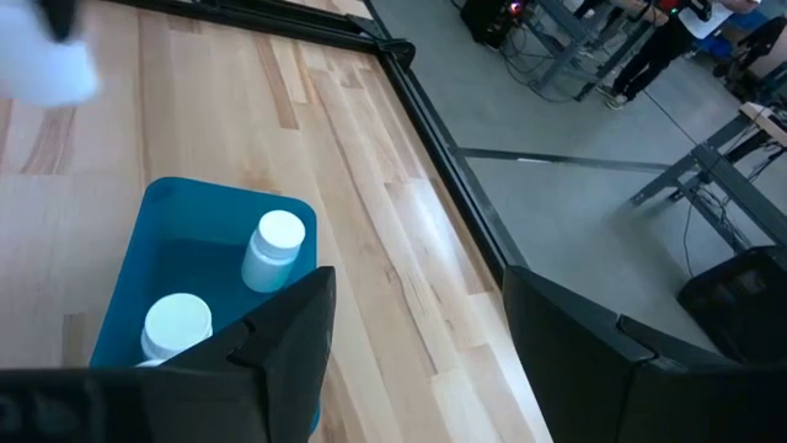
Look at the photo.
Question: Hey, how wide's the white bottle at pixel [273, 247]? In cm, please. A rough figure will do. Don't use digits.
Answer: four centimetres

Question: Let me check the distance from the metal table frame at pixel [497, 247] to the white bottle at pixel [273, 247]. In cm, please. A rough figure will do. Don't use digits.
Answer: twenty-nine centimetres

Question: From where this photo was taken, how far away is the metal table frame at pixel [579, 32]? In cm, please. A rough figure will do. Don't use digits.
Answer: two hundred ninety-nine centimetres

